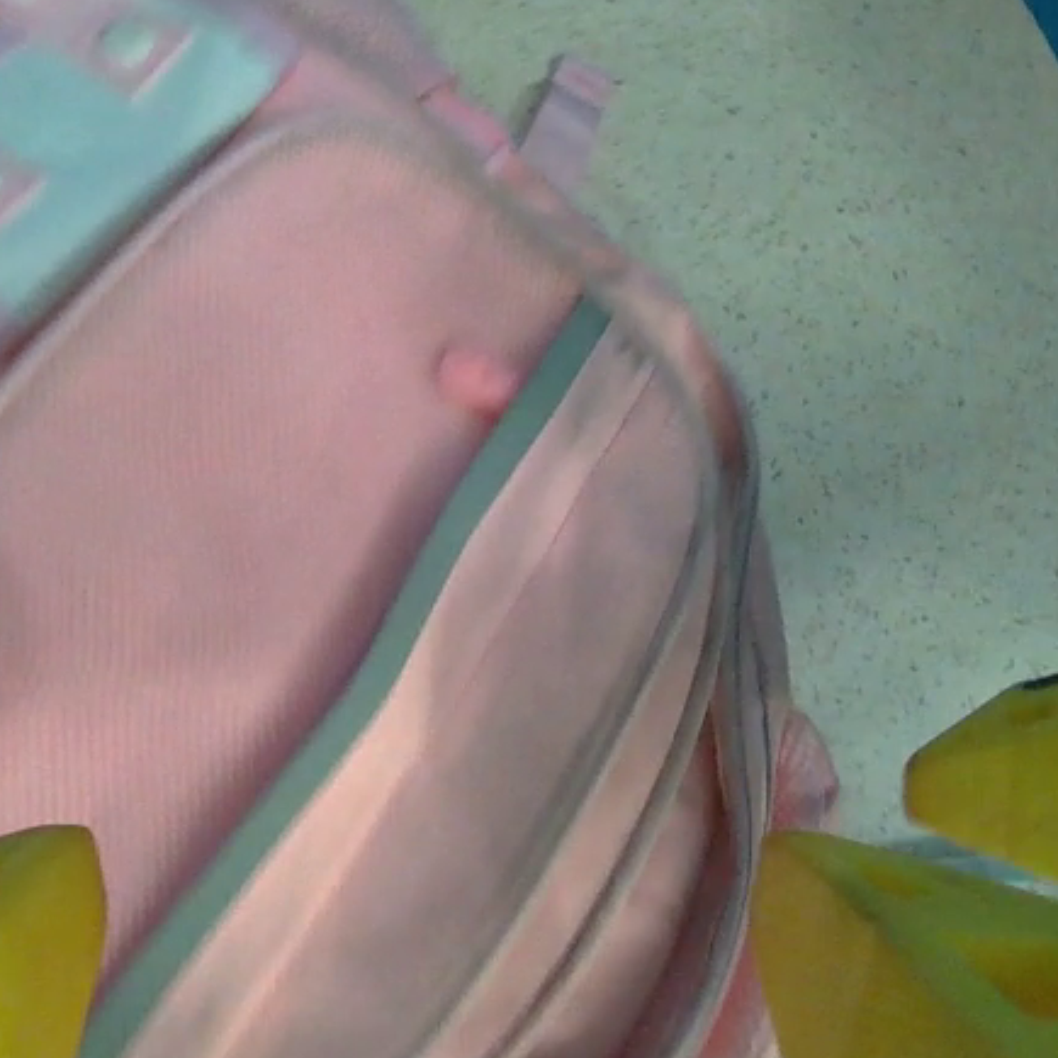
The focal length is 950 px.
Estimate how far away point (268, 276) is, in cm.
22.8
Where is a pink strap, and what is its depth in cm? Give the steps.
Location: (560, 139)
Edges: (536, 112), (595, 136)
Size in the image = √((595 - 536)² + (136 - 112)²) = 64 px
Physical size ≈ 2.7 cm
Distance from the camera = focal length · physical size / size in the image = 950 · 2.7 / 64 = 40.1 cm
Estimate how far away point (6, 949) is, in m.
0.074
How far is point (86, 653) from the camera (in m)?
0.193
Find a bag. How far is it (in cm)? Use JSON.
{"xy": [171, 439], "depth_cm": 21.2}
